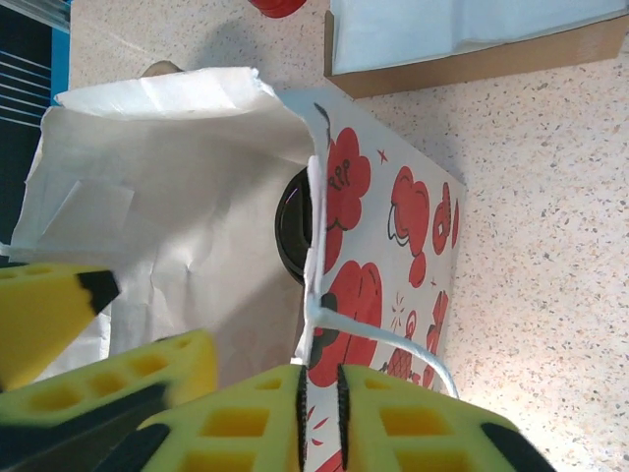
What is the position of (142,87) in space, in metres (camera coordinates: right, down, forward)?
(-0.061, -0.054, 0.134)

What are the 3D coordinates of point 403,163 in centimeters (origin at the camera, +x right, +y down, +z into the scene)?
(4.0, -3.5, 17.6)

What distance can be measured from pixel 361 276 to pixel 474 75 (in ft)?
0.799

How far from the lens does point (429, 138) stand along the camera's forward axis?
334mm

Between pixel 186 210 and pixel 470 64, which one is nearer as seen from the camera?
pixel 186 210

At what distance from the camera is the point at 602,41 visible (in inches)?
9.74

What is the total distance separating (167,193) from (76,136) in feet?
0.191

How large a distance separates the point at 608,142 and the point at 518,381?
0.187m

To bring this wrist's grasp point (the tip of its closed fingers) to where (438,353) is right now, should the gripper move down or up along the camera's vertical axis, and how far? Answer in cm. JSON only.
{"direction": "down", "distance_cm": 5.4}

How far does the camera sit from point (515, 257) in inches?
11.70

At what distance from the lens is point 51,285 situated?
0.161 metres

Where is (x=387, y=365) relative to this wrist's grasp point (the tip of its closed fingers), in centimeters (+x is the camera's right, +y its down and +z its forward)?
(3.2, 2.3, 8.5)

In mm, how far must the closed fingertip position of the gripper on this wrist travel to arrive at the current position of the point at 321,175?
54

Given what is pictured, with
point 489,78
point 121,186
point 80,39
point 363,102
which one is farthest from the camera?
point 80,39

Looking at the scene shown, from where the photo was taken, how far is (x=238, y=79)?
4.28 inches

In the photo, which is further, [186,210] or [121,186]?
[186,210]

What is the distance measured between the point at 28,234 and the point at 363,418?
0.583 ft

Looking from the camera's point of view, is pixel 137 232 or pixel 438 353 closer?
pixel 137 232

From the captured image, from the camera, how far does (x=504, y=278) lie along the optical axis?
0.301 meters

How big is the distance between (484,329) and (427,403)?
0.267 m

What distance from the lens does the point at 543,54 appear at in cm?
26.6

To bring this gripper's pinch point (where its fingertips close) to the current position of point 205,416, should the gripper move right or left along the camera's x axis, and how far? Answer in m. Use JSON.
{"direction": "left", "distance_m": 0.021}

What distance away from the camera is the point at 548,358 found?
28.4 centimetres

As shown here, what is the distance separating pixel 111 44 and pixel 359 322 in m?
0.652

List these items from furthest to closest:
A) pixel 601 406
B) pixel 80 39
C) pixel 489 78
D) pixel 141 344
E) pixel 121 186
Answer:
pixel 80 39 → pixel 489 78 → pixel 601 406 → pixel 141 344 → pixel 121 186

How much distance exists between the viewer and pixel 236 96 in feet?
0.380

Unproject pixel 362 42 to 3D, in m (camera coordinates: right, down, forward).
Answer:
(0.038, -0.164, 0.318)
